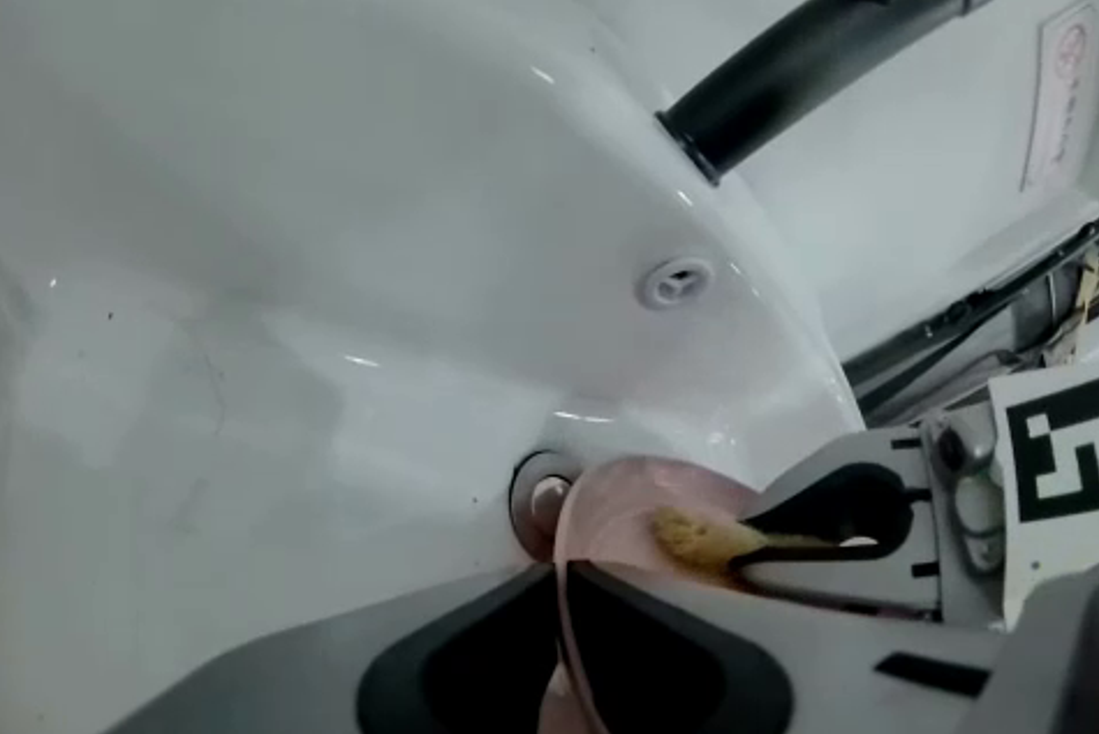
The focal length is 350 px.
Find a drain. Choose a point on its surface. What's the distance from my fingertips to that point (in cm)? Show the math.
Where the fingertips would meet: pixel (573, 556), depth ~ 11.0 cm
Drain: pixel (547, 475), depth ~ 17.7 cm
Ahead = object depth - fingertip depth = 17.7 - 11.0 = 6.7 cm
Right of the fingertips ~ -0.9 cm
Down from the fingertips ~ -1.2 cm
Total distance = sqrt(ahead**2 + right**2 + down**2) = sqrt(6.7**2 + (-0.9)**2 + (-1.2)**2) = 6.9 cm
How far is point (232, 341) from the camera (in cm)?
9.1
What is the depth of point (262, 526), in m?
0.087
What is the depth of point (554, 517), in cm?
17.1
